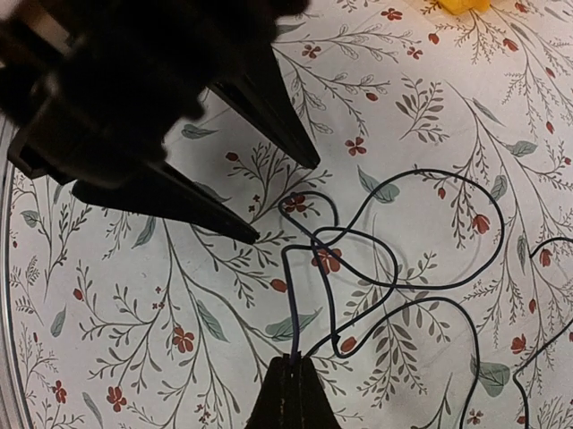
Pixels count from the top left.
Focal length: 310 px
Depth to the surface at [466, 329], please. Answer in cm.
It's 14.0 cm away.

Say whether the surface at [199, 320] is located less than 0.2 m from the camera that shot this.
yes

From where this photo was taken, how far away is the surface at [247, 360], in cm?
Around 15.3 cm.

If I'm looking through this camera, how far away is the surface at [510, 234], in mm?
Close to 148 mm.

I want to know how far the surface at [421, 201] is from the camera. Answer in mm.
Somewhere near 161 mm.

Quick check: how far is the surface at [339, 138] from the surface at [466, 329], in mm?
approx 133 mm

